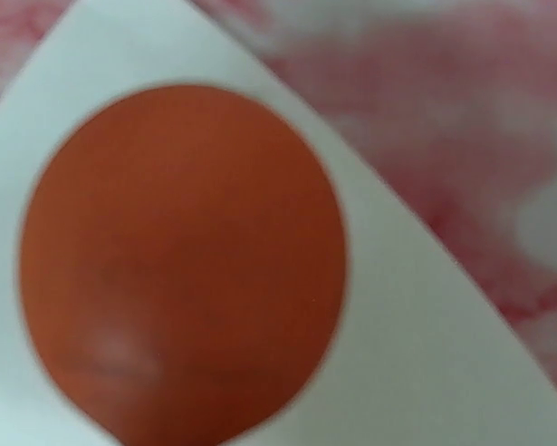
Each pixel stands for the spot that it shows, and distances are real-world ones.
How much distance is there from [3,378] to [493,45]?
0.130 metres

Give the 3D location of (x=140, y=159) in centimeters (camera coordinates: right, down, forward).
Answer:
(-1.5, -0.7, 6.7)

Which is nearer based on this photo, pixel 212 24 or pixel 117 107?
pixel 117 107

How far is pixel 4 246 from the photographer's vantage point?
0.125 meters

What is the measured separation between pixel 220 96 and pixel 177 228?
0.017 m

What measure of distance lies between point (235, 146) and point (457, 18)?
0.218 feet

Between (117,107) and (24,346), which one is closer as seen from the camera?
(117,107)

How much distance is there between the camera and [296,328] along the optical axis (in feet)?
0.223

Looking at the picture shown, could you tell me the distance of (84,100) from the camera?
0.120 metres

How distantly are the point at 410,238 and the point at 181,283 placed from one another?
5.9 cm

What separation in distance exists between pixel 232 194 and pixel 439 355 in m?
0.065

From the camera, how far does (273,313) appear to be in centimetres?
6.7

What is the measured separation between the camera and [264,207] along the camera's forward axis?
0.068m

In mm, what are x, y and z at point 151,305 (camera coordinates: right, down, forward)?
(-14, 9, 65)

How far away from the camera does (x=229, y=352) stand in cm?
6.6

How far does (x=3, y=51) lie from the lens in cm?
12.4

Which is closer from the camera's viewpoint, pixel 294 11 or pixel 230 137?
pixel 230 137

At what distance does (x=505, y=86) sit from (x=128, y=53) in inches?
2.99

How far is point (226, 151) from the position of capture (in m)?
0.068

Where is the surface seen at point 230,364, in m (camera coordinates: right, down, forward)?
(-0.005, 0.016, 0.066)

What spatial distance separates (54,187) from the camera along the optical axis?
0.069m
